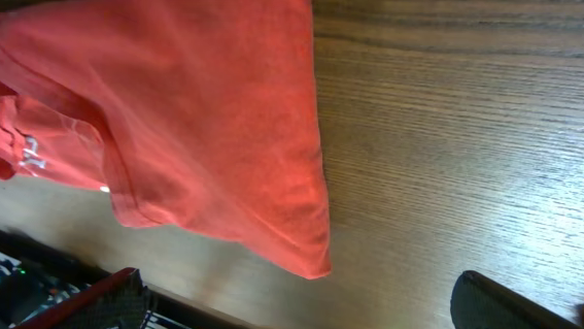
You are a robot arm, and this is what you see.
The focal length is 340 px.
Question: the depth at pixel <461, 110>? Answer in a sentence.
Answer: From the viewpoint of this photo, pixel <461, 110> is 0.152 m away.

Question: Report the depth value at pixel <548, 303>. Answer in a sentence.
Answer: The distance from the camera to pixel <548, 303> comes out to 0.190 m.

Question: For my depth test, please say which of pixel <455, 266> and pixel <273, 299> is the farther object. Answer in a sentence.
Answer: Ranking pixel <455, 266> and pixel <273, 299> by depth, the farther comes out as pixel <273, 299>.

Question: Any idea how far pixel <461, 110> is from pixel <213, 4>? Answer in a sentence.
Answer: Measured point to point, pixel <461, 110> and pixel <213, 4> are 0.126 m apart.

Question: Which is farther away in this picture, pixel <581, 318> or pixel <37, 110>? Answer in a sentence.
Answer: Ranking pixel <581, 318> and pixel <37, 110> by depth, the farther comes out as pixel <37, 110>.

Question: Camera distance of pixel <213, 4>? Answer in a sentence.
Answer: The range from the camera to pixel <213, 4> is 0.158 m.

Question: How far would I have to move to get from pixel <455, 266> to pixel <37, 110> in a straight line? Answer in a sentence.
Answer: Measured in 3D, the distance from pixel <455, 266> to pixel <37, 110> is 0.316 m.

